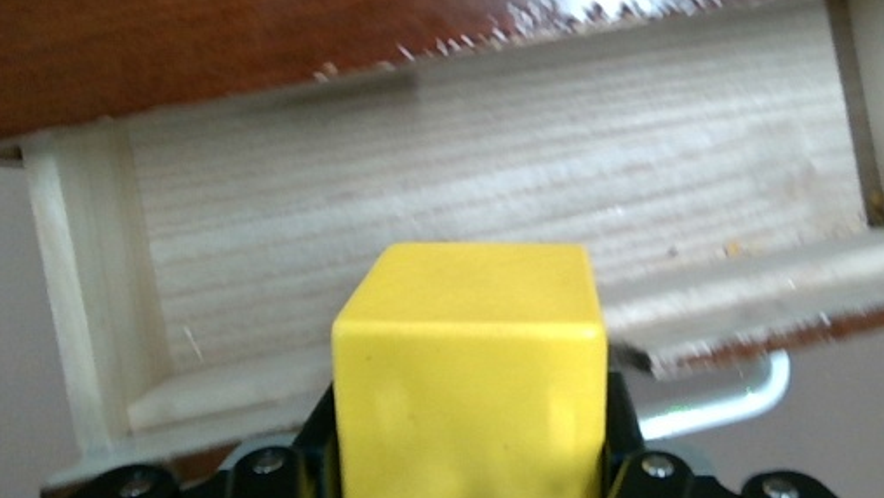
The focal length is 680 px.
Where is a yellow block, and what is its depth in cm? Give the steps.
Position in the image: (468, 347)
Edges: (338, 403), (604, 403)
Apparent span = 604 - 338 = 266 px
Real span ≈ 4.8 cm
Depth = focal length * real span / apparent span = 680 * 4.8 / 266 = 12.3 cm
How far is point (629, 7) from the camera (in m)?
0.19
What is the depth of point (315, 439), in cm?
12.5
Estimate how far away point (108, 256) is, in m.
0.23
